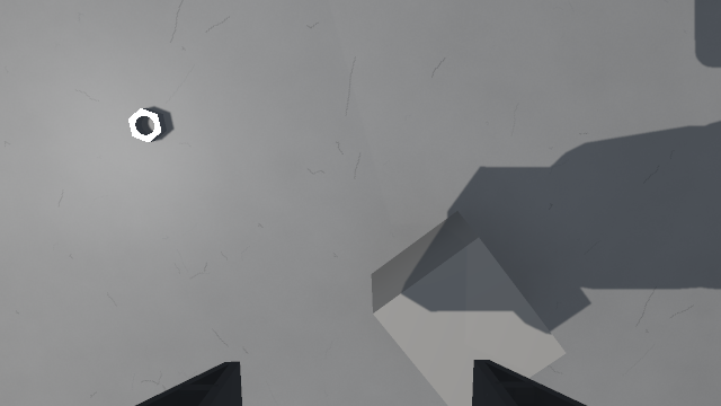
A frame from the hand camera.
<question>What depth would a depth sensor at the camera report for the block located at [459, 311]?
[A] 20.4 centimeters
[B] 14.4 centimeters</question>
<answer>A</answer>
<question>does the spot at pixel [241, 316] sit further than 45 centimeters away from the lens
[A] No
[B] Yes</question>
<answer>A</answer>
<question>What's the depth of the nut located at [139, 129] in this frame?
[A] 23.3 centimeters
[B] 210.2 centimeters
[C] 101.0 centimeters
[D] 48.5 centimeters</question>
<answer>A</answer>
<question>Depth of the spot at pixel [356, 53] from the viewer?
[A] 15.7 centimeters
[B] 23.0 centimeters</question>
<answer>B</answer>
<question>Estimate depth: the spot at pixel [508, 116].
[A] 34.5 centimeters
[B] 23.5 centimeters</question>
<answer>B</answer>
<question>Camera distance of the spot at pixel [484, 3]?
[A] 33.5 centimeters
[B] 22.6 centimeters</question>
<answer>B</answer>
<question>Between the block located at [459, 311] and the spot at pixel [508, 116], how far is it?
[A] 16.3 centimeters
[B] 9.0 centimeters
[C] 29.7 centimeters</question>
<answer>B</answer>
